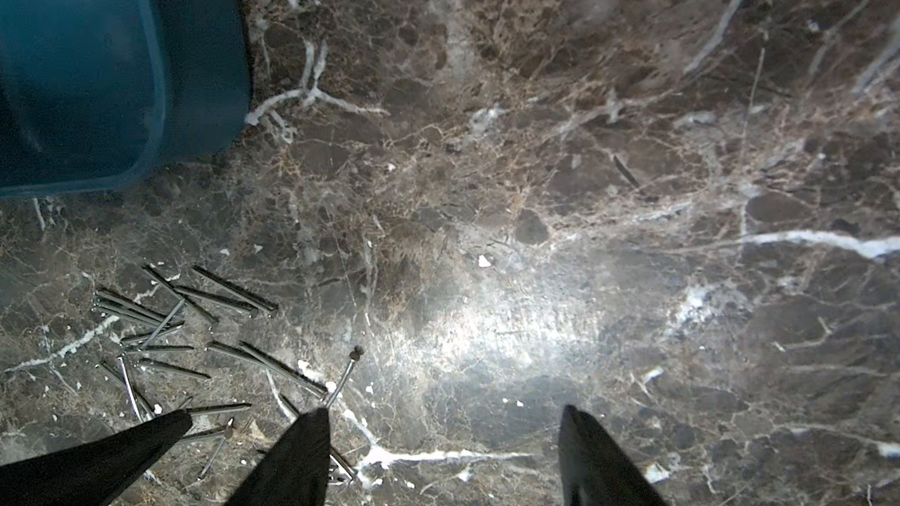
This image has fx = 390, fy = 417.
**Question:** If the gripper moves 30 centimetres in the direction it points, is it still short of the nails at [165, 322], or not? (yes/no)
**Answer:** no

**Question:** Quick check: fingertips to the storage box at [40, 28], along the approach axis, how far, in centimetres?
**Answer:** 22.3 centimetres ahead.

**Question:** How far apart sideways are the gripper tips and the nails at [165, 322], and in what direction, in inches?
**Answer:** Estimate: 8.2 inches to the left.

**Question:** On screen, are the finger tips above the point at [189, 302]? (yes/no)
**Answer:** No.

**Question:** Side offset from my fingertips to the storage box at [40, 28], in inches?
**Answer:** Something like 10.9 inches to the left.

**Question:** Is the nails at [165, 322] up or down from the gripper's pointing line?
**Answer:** Shift down.

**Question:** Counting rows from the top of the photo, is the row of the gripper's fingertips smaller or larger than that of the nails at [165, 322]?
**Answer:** The row number is larger for the gripper's fingertips.

